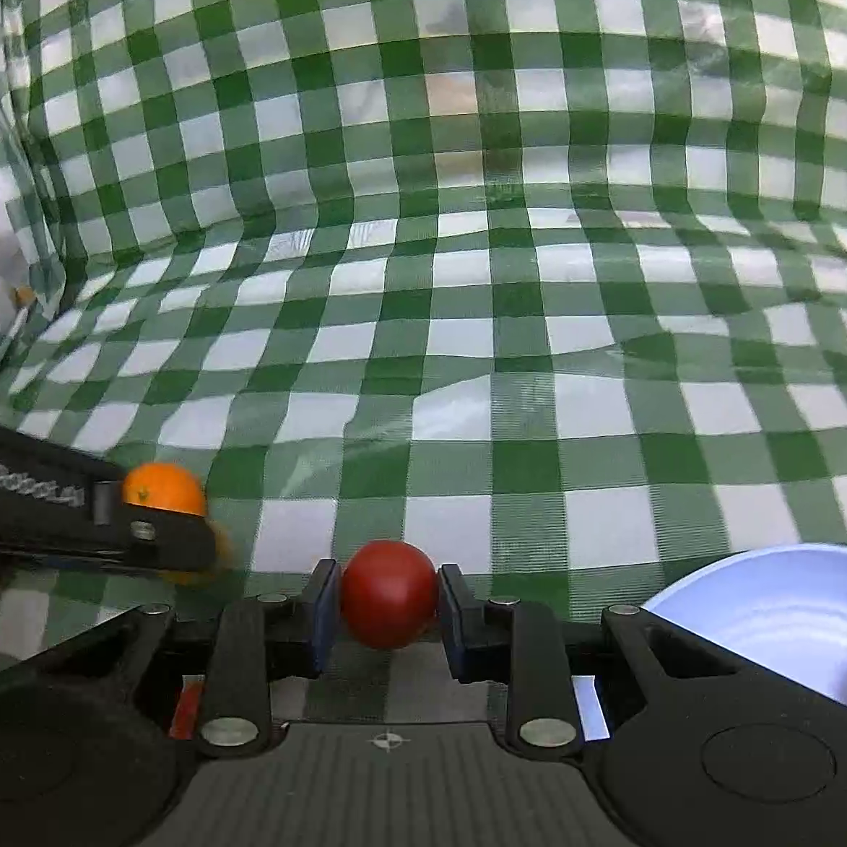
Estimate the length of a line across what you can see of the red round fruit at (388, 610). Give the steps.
Real size ≈ 2.9 cm
Endpoints: (387, 650), (391, 540)
Size in the image = √((391 − 387)² + (650 − 540)²) = 110 px
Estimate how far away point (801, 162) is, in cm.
27.3
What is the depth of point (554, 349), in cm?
25.0
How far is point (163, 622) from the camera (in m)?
0.08
